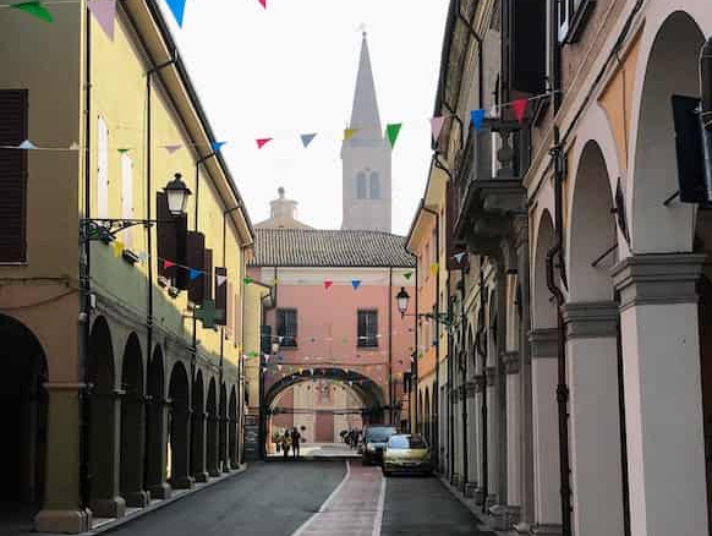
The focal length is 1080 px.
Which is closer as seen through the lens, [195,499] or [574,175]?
[574,175]

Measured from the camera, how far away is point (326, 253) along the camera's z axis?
58.3m

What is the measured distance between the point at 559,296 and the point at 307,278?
152 ft

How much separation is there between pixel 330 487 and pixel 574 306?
779 inches

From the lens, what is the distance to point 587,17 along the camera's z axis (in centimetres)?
957

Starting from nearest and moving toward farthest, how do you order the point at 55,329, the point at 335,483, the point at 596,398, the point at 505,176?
the point at 596,398, the point at 505,176, the point at 55,329, the point at 335,483

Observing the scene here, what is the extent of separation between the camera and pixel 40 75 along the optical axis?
1687cm

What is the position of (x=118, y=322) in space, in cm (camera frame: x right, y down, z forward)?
(-422, 97, 1901)

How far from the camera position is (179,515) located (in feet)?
64.8

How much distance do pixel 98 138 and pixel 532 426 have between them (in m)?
9.13

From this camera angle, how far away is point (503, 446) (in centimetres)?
1745

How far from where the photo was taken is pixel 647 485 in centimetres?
730

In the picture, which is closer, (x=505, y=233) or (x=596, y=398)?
(x=596, y=398)

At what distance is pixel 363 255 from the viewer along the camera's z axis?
57.7m

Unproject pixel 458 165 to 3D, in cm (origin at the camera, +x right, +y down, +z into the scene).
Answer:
(190, -188, 2054)

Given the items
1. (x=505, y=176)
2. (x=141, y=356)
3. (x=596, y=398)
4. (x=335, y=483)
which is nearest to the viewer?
(x=596, y=398)

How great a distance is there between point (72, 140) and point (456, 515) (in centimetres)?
952

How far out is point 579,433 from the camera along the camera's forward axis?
981 centimetres

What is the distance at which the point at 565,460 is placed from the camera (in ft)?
34.9

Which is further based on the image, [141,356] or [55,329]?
[141,356]

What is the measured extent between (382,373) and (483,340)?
34306mm

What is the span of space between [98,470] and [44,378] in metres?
1.85

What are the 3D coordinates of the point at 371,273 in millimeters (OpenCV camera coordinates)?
(776, 331, 56268)
